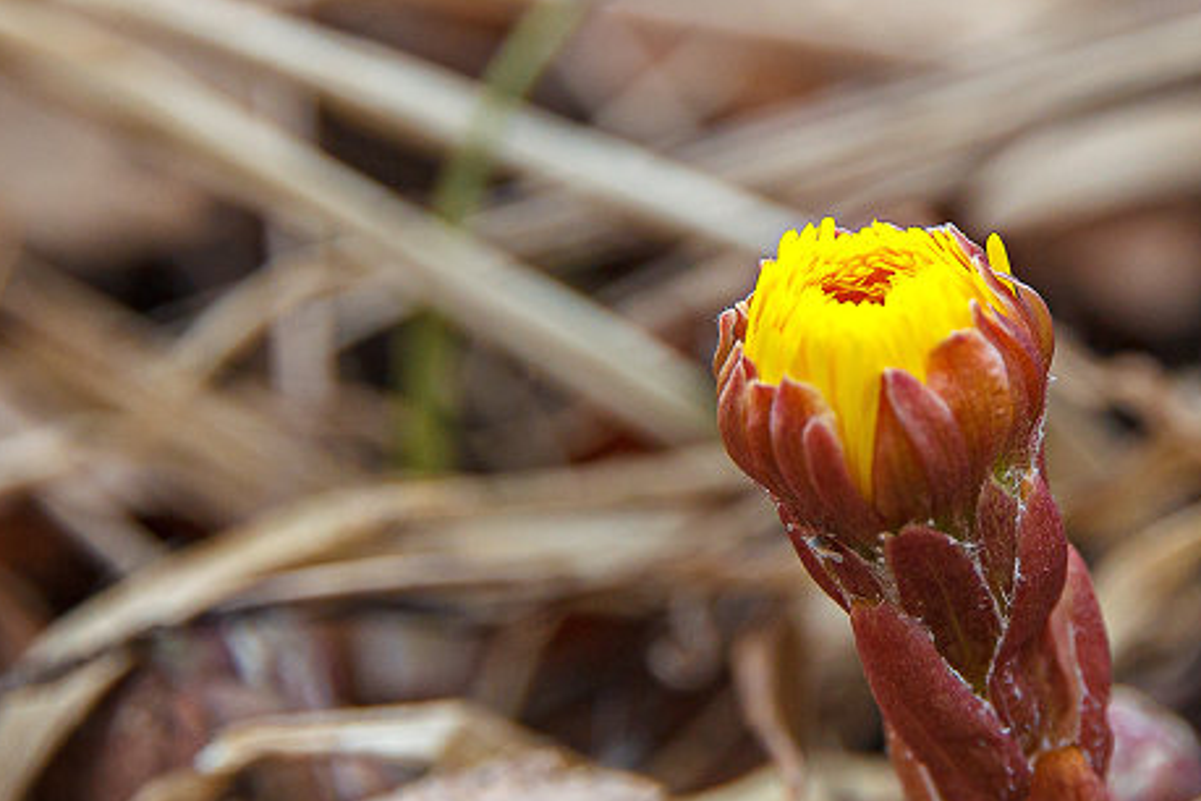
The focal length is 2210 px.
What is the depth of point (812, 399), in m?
0.10
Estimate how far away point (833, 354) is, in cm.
9.8
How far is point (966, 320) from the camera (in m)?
0.10
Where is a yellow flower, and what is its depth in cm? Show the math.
Pixel: (883, 373)
Edges: (723, 433), (1045, 310)
Apparent size = sqrt((1045 - 723)^2 + (433 - 310)^2) = 345 px
Real size: about 1.5 cm
Depth = focal length * real size / apparent size = 2210 * 1.5 / 345 = 9.6 cm
